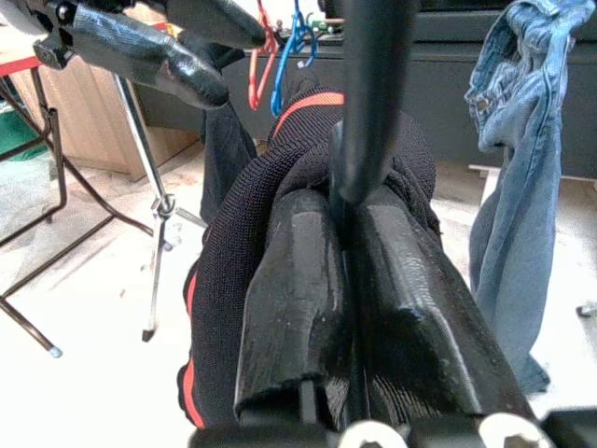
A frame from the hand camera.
Operator: I need to know which of the surface at (530, 287) and the surface at (47, 288) is farther from the camera.
Robot: surface at (47, 288)
Operator: What's the range from the camera to the surface at (112, 326)? (Unit: cm) Leave out the unit.
Robot: 102.7
Operator: Between the surface at (137, 350) and the surface at (112, 326), how far is it? (Unit: cm) Leave out the unit.
Robot: 13.0
Operator: Which sits closer to the camera, the surface at (137, 350) or the surface at (104, 250), in this frame?
Robot: surface at (137, 350)
